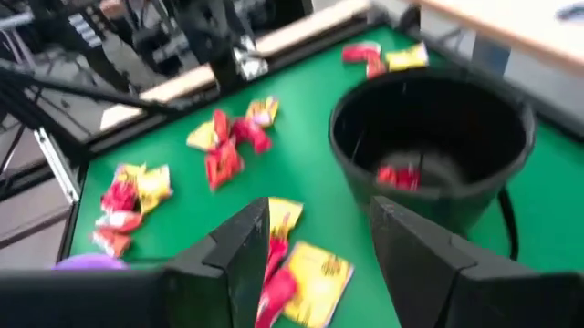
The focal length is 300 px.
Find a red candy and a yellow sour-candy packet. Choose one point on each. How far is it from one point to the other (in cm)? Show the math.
Red candy: pixel (120, 196), depth ≈ 49.3 cm
Yellow sour-candy packet: pixel (285, 208), depth ≈ 40.2 cm
Gap in the image plane ≈ 27.7 cm
Depth gap = 49.3 - 40.2 = 9.1 cm
Distance = sqrt(gap in the image plane^2 + depth gap^2) = sqrt(27.7^2 + 9.1^2) = 29.2 cm
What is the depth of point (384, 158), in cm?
40.3
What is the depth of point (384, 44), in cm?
60.4
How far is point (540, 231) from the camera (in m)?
0.31
